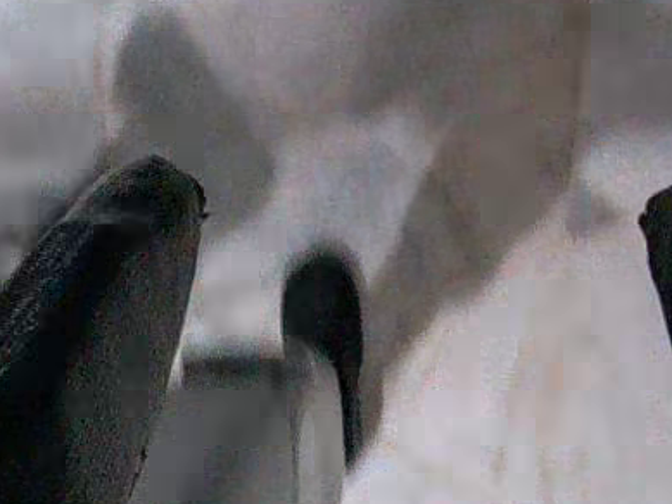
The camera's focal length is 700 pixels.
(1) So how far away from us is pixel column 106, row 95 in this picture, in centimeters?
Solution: 61.1
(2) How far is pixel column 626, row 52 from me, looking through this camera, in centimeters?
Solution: 58.1
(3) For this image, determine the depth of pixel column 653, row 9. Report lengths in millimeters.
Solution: 575
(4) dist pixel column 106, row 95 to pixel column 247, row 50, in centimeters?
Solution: 13.3
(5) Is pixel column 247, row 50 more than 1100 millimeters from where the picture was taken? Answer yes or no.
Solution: No
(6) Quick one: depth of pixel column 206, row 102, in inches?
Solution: 23.9
